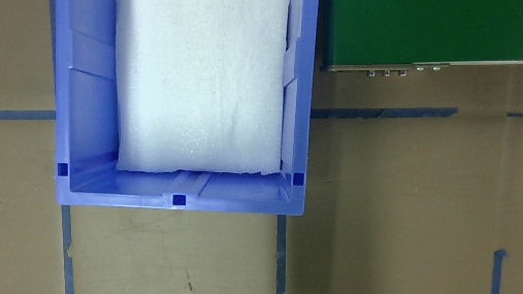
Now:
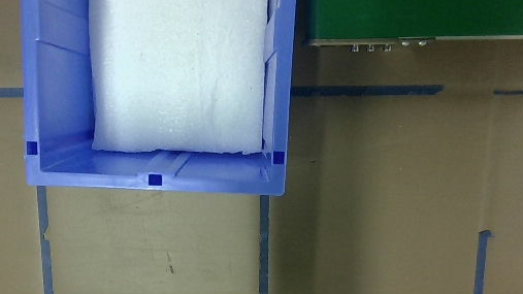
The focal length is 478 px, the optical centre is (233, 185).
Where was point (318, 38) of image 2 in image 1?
[335, 64]
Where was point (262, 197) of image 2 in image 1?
[279, 216]
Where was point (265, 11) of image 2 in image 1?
[284, 38]
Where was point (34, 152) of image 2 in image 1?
[64, 173]
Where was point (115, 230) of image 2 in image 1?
[136, 248]
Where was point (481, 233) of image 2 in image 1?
[496, 253]
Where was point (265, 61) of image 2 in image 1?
[284, 86]
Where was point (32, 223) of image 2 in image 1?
[56, 240]
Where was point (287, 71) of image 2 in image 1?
[307, 97]
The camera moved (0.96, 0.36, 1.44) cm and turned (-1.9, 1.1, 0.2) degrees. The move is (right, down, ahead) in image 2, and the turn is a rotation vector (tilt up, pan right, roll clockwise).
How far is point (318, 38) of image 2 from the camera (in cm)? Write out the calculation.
Match in image 1: (335, 64)
Lens distortion: small
With the camera's turn undone = (335, 64) rotated by (1.9, -1.1, -0.2) degrees = (326, 47)
Disparity in y = 47 − 38 = 9 px, too small to triangulate
Depth ≈ 41.7 cm
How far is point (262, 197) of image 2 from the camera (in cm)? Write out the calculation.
Match in image 1: (279, 216)
Lens distortion: small
With the camera's turn undone = (279, 216) rotated by (1.9, -1.1, -0.2) degrees = (270, 200)
Disparity in x = 270 − 262 = 8 px, too small to triangulate
Depth ≈ 51.7 cm
